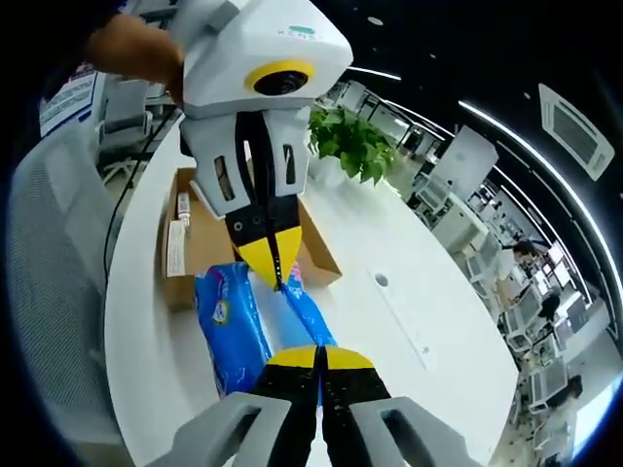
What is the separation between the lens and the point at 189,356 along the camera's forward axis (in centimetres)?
21.5

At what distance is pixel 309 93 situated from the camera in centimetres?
8.1

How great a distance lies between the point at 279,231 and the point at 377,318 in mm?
354

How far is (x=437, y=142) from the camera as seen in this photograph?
461.4cm

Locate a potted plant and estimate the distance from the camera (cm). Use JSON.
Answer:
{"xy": [354, 146], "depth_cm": 60.8}

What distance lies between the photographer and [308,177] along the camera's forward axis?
75.1 centimetres

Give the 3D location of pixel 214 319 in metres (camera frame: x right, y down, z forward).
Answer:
(-0.075, 0.049, 0.124)

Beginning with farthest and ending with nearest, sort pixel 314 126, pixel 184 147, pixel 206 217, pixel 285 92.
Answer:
pixel 314 126 → pixel 206 217 → pixel 184 147 → pixel 285 92

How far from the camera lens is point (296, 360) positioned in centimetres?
8.6

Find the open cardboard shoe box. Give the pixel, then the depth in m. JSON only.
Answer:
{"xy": [206, 255], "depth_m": 0.338}

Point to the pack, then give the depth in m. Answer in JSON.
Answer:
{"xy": [229, 322], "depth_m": 0.122}

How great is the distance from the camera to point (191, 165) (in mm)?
505

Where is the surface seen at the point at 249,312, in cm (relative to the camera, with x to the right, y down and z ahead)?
(-4.8, 4.2, 12.6)

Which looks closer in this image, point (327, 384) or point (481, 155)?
point (327, 384)

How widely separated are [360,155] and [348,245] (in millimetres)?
317

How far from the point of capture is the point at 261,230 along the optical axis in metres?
0.12

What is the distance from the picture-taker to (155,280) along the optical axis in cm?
25.7

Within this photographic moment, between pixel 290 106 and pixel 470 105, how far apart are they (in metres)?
4.61

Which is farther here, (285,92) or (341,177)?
(341,177)

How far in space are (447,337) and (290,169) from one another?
1.906 feet
